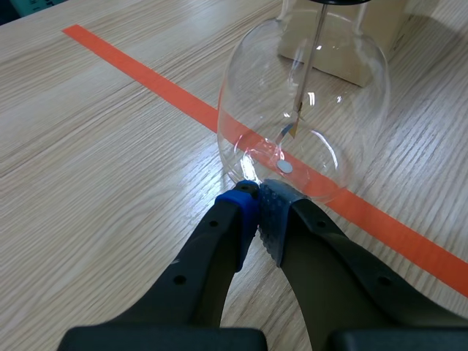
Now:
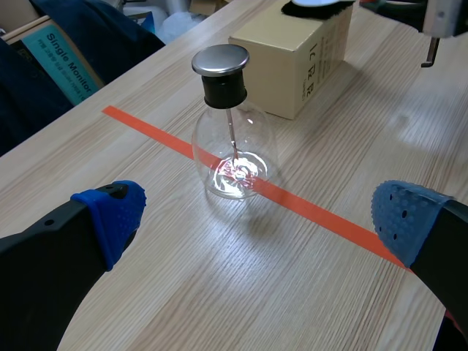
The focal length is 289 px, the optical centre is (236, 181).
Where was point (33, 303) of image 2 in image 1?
on the gripper
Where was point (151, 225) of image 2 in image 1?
[119, 234]
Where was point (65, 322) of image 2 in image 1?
on the gripper
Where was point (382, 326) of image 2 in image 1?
out of view
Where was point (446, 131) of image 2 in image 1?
out of view
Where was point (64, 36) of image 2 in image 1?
out of view
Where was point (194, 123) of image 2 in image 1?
[208, 69]
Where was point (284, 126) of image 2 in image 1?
[353, 95]
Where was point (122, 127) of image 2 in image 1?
[91, 58]
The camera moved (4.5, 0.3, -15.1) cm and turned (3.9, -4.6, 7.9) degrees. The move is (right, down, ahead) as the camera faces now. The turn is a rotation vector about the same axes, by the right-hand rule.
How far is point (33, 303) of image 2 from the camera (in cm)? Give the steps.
Same point in image 1: it moves with the camera, so can't triangulate
Depth by eye ≈ 6.5 cm
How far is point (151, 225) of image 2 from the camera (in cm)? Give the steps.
Same point in image 1: (119, 234)
Lens distortion: small
Corrected for the turn = (119, 234) rotated by (-3.9, 4.6, -7.9) degrees = (153, 267)
Parallax in y = 267 - 225 = 42 px
Pixels from centre = 267 - 181 = 86 px
Depth = (focal length * move down - pixels from centre * move ahead) / parallax = (289 * 0.3 - 86 * (-15.1)) / 42 = (86.7 - (-1298.6)) / 42 = 1385.3 / 42 = 33.0 cm
